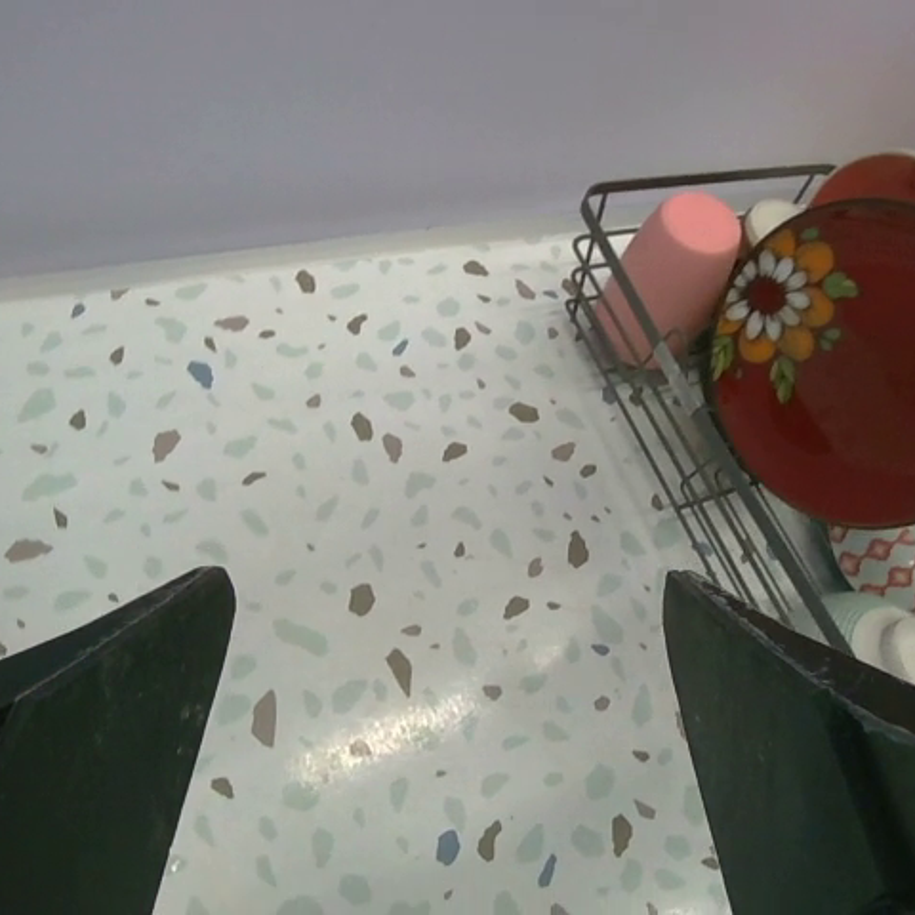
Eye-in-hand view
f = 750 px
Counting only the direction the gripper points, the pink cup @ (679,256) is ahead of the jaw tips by 0.311 m.
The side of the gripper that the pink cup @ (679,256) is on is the right.
